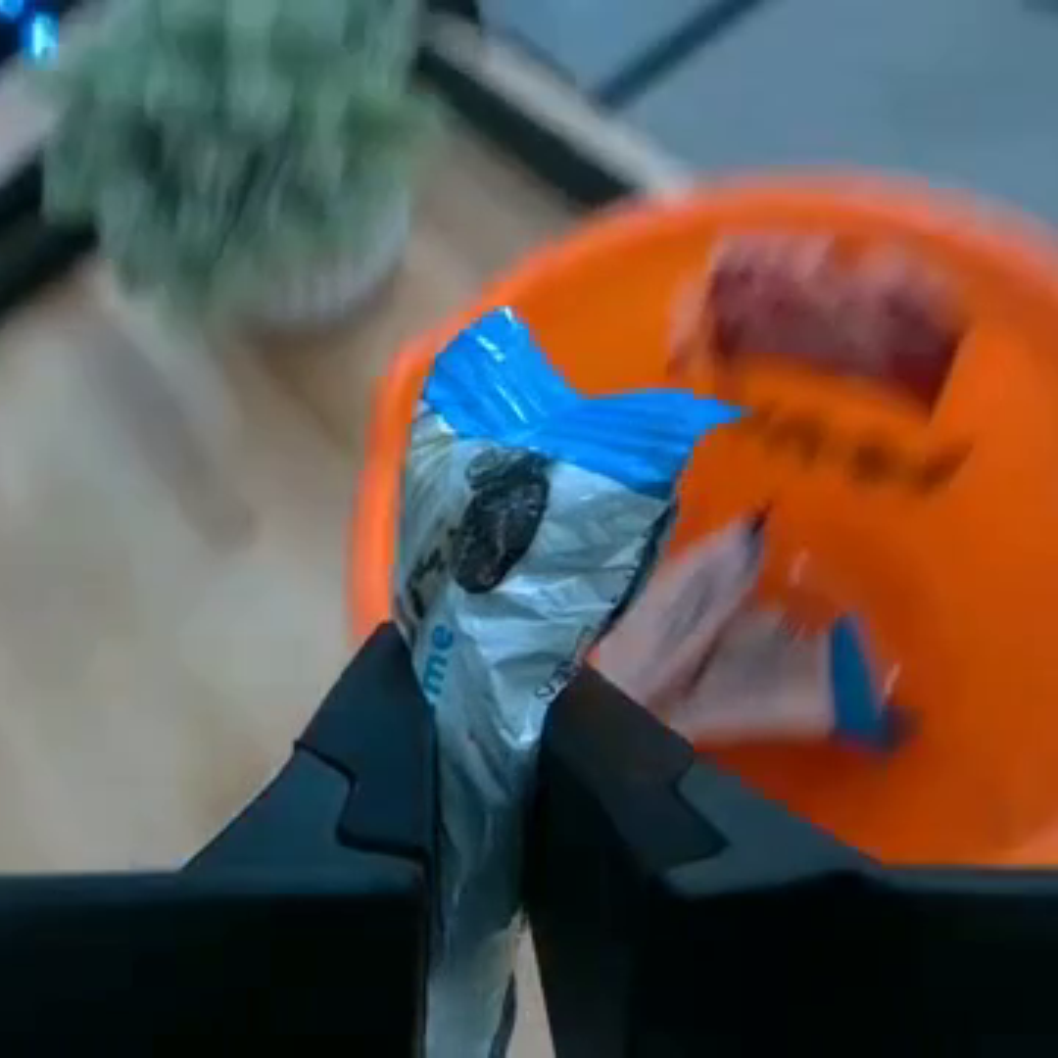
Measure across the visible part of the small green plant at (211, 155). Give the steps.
Real size ≈ 14.2 cm
Opposite edges: (45, 155), (421, 155)
Apparent size = 421 − 45 = 376 px
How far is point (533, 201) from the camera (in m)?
0.423
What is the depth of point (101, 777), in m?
0.366
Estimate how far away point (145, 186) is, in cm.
33.9
